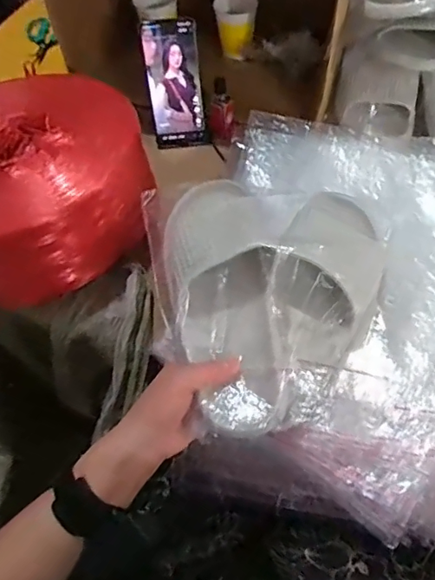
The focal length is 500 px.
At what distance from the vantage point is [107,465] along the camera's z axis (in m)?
0.435

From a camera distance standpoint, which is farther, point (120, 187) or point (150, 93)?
point (150, 93)

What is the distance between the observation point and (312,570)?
1.637 ft

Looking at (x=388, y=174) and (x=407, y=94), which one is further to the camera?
(x=407, y=94)

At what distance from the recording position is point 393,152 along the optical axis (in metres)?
0.650

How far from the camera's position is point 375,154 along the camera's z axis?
25.58 inches

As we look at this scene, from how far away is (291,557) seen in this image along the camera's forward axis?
0.510 meters

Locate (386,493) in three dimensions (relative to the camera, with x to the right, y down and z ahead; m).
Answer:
(0.154, 0.186, 0.445)

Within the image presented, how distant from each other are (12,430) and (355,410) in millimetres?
523

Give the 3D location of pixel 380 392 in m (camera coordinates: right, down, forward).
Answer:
(0.160, 0.100, 0.477)

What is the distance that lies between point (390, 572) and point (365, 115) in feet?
1.899

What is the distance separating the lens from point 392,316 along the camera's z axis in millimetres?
521

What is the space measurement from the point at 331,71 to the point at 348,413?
0.450m

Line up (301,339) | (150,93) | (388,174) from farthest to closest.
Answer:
1. (150,93)
2. (388,174)
3. (301,339)

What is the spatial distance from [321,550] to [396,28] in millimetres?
664

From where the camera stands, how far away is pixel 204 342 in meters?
0.474

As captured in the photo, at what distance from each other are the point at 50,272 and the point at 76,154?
0.139 meters

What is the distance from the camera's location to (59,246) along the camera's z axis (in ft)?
1.842

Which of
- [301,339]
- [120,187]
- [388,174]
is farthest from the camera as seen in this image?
[388,174]

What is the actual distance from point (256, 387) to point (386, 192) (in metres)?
0.325

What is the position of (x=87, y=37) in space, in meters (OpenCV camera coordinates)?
(-0.195, -0.381, 0.771)

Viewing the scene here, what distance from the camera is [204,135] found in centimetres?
75.3

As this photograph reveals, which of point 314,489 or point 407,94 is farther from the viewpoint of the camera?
point 407,94
